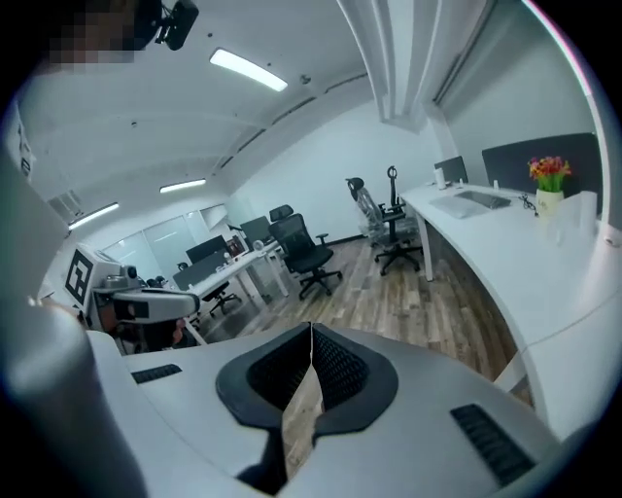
Question: Please report the distance between the lens and the point at (190, 329).
A. 2.4 meters
B. 1.5 meters
C. 1.0 meters
Answer: C

Question: Tell me the distance from the viewpoint to the point at (402, 182).
A. 7.8 meters
B. 4.2 meters
C. 14.8 meters
D. 2.2 meters
Answer: D

Question: Does the point at (289, 187) lie beyond 4 meters of the camera?
A. No
B. Yes
Answer: A

Question: How far off is the point at (332, 263) from whoever took this picture?
A. 1.3 meters
B. 2.5 meters
Answer: B

Question: Between the point at (298, 220) and the point at (317, 176), which is at greater depth?
A. the point at (317, 176)
B. the point at (298, 220)
Answer: A

Question: What distance is there between the point at (317, 176) and the point at (332, 263)?
A. 0.7 meters
B. 1.8 meters
C. 1.1 meters
Answer: B

Question: Is the point at (215, 286) in excess of 3 meters from the lens?
A. No
B. Yes
Answer: A

